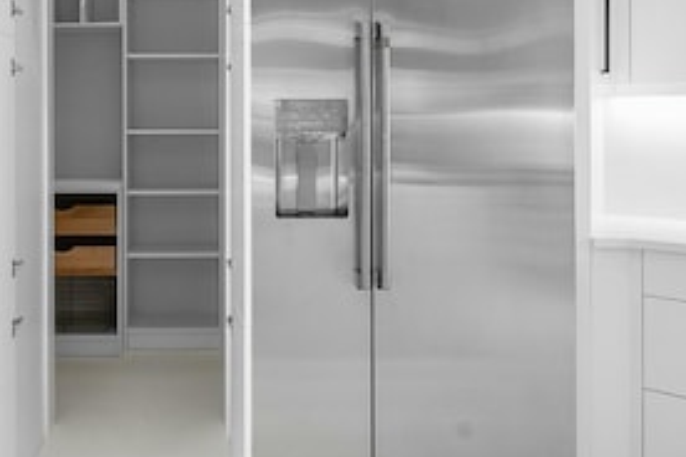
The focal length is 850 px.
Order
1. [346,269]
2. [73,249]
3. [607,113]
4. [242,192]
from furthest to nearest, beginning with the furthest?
1. [73,249]
2. [607,113]
3. [346,269]
4. [242,192]

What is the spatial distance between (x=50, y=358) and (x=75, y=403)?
1.42ft

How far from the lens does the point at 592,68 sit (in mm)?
3250

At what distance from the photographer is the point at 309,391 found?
289 cm

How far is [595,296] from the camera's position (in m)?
3.16

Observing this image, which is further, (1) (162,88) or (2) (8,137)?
(1) (162,88)

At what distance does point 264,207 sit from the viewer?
279 cm

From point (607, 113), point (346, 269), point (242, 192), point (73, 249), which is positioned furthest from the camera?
point (73, 249)

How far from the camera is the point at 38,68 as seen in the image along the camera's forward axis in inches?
128

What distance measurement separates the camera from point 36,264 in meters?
3.25

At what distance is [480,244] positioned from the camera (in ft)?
9.67

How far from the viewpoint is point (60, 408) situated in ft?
12.9

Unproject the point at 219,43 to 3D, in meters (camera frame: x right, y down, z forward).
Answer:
(-0.71, -1.08, 4.80)

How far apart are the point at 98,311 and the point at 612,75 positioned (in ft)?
9.96

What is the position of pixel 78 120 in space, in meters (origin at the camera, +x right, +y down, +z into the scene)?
(-1.57, -0.64, 4.83)

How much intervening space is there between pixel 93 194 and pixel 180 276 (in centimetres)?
70

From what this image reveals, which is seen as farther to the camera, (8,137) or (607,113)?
(607,113)

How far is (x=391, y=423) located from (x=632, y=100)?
165 cm

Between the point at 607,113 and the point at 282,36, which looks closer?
the point at 282,36

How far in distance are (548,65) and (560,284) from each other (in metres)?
0.72

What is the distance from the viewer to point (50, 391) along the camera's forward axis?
365cm

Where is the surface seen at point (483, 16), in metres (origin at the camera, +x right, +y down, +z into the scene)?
(0.45, -0.70, 2.83)

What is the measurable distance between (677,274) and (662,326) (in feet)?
0.61
